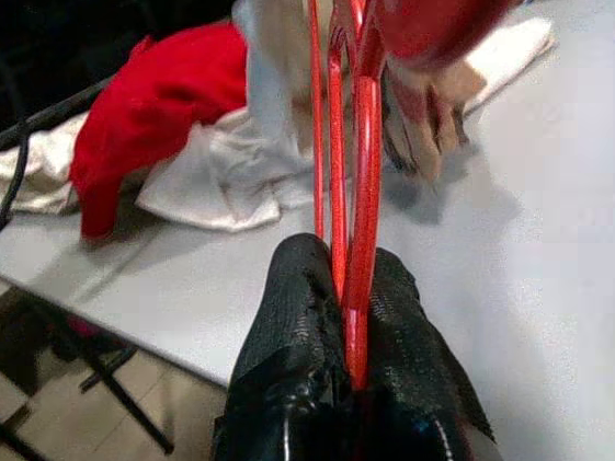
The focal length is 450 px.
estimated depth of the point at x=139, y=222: 43.0 centimetres
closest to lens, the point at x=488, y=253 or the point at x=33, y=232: the point at x=488, y=253
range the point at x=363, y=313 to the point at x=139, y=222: 40.5 centimetres
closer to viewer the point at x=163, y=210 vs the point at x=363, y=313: the point at x=363, y=313
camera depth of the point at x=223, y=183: 39.1 centimetres
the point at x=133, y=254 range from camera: 38.1 centimetres
